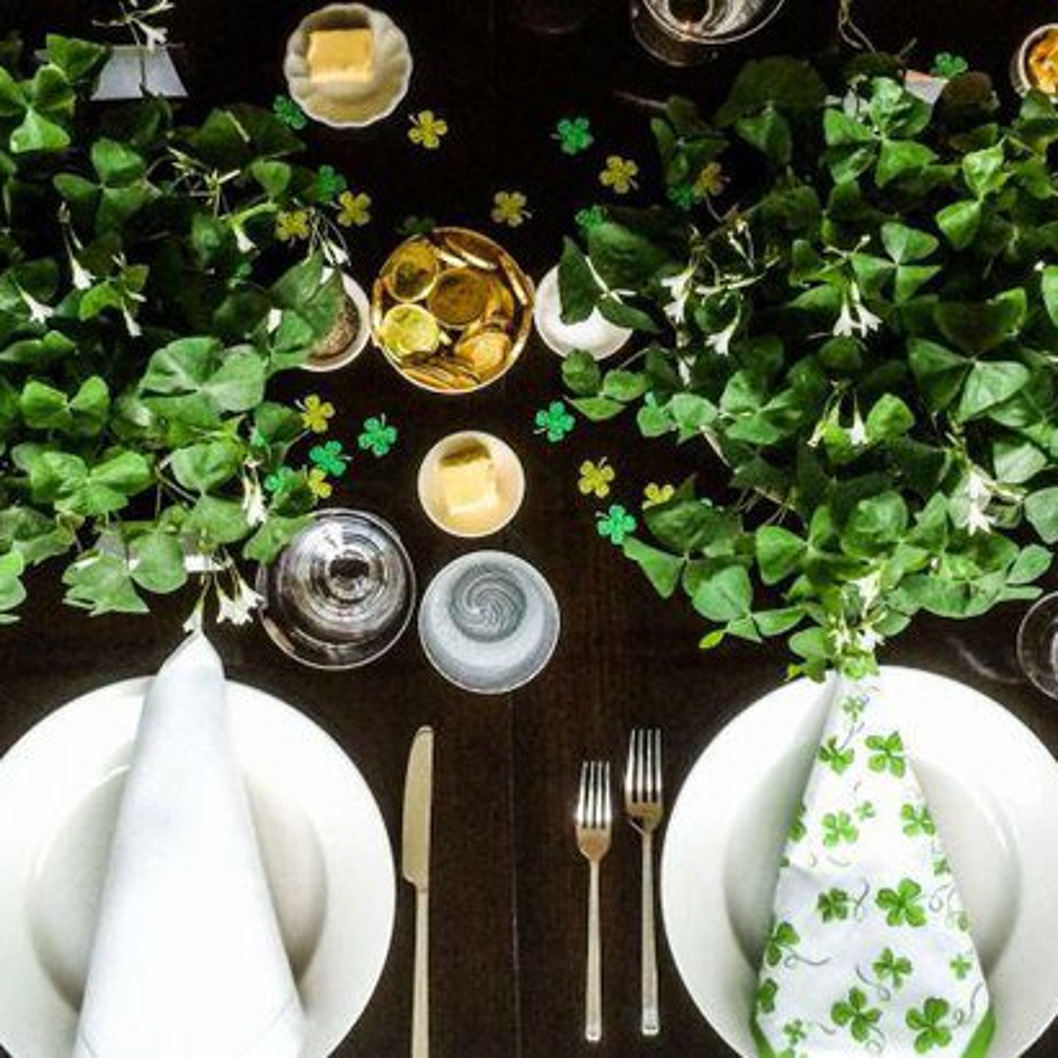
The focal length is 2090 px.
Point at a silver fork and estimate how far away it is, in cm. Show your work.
Position in the image: (646, 824)
Opposite edges: (643, 728), (651, 1033)
Apparent size = sqrt((651 - 643)^2 + (1033 - 728)^2) = 305 px
Physical size ≈ 19.8 cm
Distance from the camera = focal length * physical size / apparent size = 2090 * 19.8 / 305 = 135.7 cm
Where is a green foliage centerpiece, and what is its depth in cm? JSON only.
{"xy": [876, 354], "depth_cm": 111.9}
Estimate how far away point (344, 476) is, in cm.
135.3
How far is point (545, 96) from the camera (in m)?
1.360
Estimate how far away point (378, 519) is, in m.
1.350
